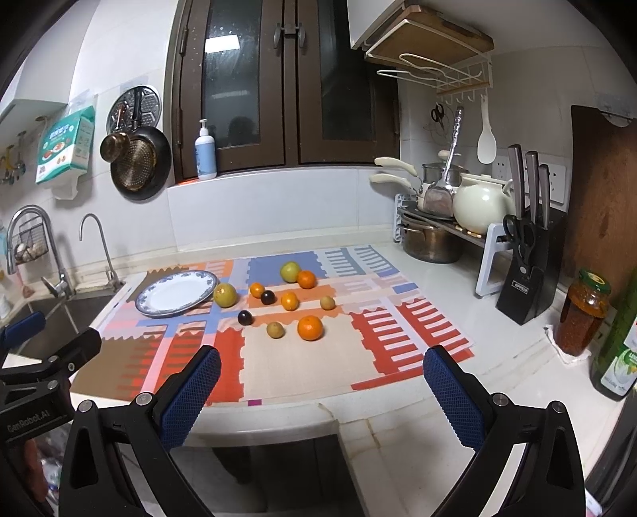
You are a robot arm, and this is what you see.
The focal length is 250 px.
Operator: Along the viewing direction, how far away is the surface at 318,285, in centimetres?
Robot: 54.0 centimetres
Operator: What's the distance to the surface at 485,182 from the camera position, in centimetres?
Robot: 40.6 centimetres
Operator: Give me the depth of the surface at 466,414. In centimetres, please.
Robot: 6.6 centimetres
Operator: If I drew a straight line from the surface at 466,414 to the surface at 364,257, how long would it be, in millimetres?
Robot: 623 millimetres
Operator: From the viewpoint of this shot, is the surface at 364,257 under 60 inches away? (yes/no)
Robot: Yes
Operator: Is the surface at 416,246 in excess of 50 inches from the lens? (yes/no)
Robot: No
